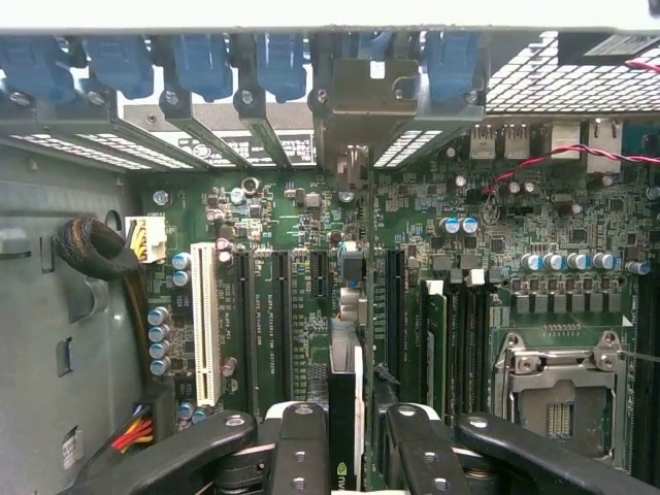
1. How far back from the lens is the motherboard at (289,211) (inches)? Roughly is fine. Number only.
9
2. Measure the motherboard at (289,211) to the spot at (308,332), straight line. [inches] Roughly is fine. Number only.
3
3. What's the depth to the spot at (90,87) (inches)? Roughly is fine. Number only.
4
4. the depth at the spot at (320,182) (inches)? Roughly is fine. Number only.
9
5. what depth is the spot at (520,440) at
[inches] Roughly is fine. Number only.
4
